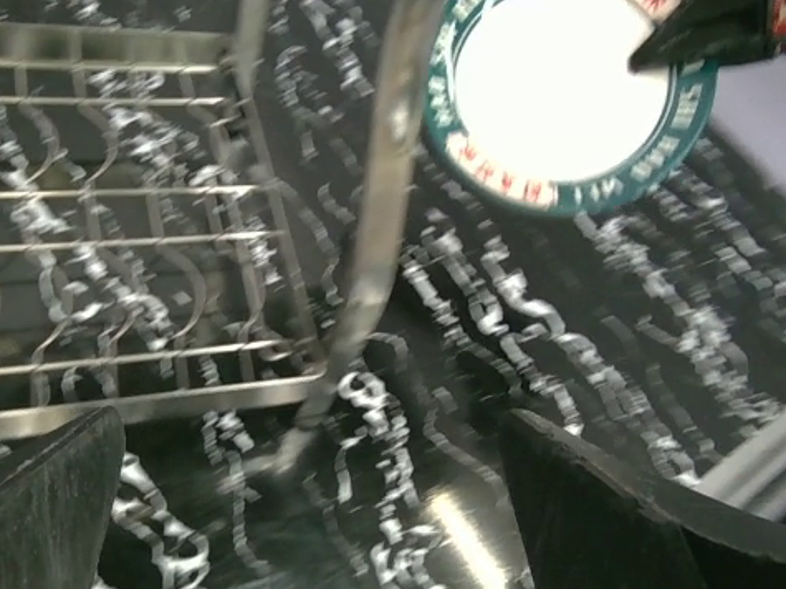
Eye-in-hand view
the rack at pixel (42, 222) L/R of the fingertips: left
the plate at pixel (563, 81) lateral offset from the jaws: 6.9 inches right
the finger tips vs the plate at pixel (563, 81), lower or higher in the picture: lower
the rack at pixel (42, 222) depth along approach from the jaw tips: 10.6 inches
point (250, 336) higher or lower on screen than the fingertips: higher
